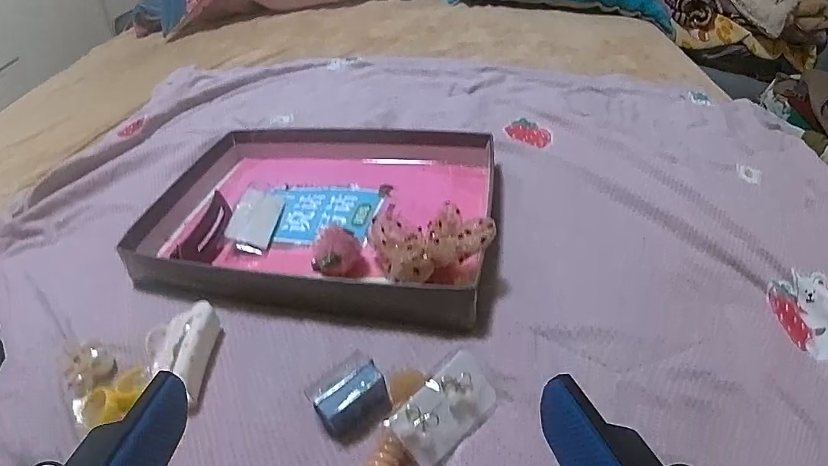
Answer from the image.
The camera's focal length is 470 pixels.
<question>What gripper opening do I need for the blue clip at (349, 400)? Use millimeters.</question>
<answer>47 mm</answer>
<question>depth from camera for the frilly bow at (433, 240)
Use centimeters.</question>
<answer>33.1 cm</answer>
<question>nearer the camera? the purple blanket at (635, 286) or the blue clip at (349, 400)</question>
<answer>the blue clip</answer>
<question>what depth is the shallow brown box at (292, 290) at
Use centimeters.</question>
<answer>32.8 cm</answer>
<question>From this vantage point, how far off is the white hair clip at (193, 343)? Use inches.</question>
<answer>11.7 in</answer>
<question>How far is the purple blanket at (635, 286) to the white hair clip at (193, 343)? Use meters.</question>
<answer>0.323 m</answer>
